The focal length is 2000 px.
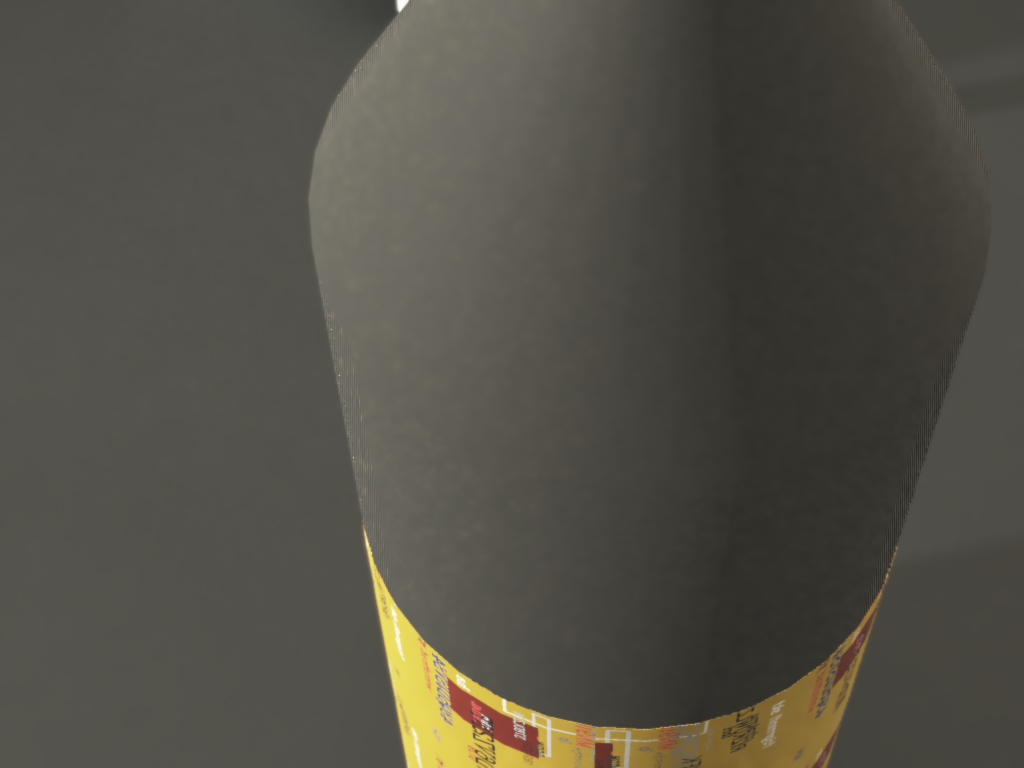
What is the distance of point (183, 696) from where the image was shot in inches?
18.63

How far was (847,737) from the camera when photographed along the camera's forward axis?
46.4cm

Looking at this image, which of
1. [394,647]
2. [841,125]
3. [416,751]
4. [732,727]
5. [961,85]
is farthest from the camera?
[961,85]

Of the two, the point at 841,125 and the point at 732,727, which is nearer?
the point at 841,125

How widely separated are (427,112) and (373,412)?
4.6 cm

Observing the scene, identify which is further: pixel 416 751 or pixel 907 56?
pixel 416 751

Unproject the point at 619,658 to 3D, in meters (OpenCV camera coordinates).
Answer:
(0.015, 0.038, 0.280)

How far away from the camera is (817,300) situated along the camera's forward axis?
22.8 cm

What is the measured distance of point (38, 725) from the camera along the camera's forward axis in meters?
0.47

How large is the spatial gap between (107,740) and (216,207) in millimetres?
154

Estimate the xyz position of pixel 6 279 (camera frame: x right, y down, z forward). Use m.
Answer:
(-0.135, -0.028, 0.536)

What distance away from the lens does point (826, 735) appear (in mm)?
353

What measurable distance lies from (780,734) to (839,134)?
0.435 ft

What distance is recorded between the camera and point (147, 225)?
0.54m

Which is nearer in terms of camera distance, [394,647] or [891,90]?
[891,90]

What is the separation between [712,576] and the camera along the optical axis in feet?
0.85

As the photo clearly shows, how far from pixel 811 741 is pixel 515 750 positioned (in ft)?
0.18

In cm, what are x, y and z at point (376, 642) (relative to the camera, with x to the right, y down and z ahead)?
(-3.2, 6.2, 47.9)

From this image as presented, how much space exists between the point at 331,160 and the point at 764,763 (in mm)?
136

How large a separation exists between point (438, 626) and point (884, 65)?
0.380 ft

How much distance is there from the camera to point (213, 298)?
531 mm

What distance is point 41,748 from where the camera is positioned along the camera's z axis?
46.7 cm

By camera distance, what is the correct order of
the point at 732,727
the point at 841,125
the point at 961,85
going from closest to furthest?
the point at 841,125
the point at 732,727
the point at 961,85
